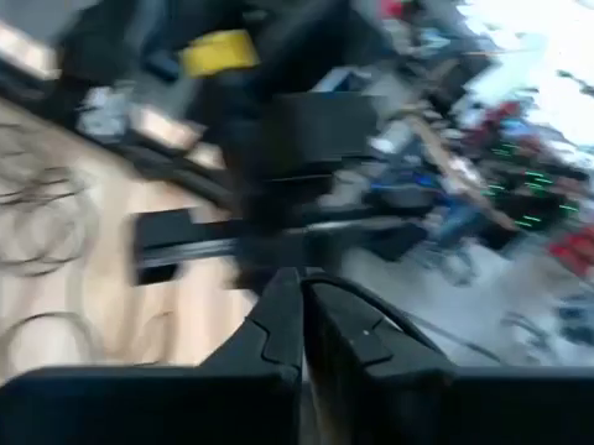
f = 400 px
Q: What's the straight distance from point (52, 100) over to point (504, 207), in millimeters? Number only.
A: 3430
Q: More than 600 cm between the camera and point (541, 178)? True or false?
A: false
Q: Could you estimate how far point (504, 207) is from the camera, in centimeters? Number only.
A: 333
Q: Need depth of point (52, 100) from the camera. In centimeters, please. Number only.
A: 53
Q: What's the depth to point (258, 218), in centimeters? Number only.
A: 21
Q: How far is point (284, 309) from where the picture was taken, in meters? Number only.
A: 0.08
